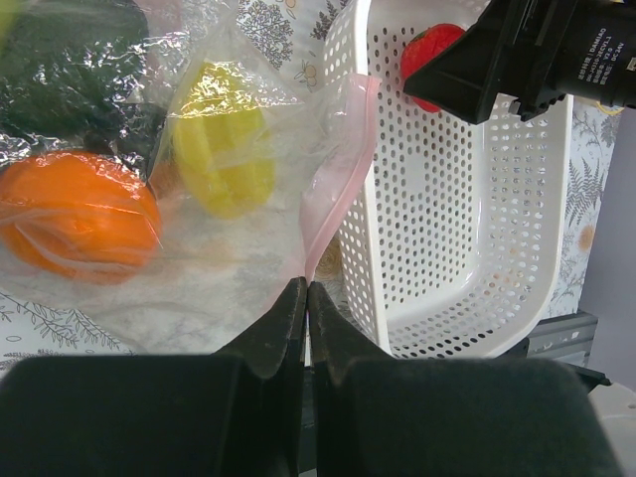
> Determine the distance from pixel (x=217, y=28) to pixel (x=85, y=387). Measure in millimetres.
Straight line: 303mm.
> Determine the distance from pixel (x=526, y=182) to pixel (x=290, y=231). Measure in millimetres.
Straight line: 257mm.
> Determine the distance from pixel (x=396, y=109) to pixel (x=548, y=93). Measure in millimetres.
Straight line: 129mm.
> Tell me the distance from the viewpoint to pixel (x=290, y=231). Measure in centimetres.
Depth: 34.3cm.
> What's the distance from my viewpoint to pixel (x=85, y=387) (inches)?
Around 1.3in.
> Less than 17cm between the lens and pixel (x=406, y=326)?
No
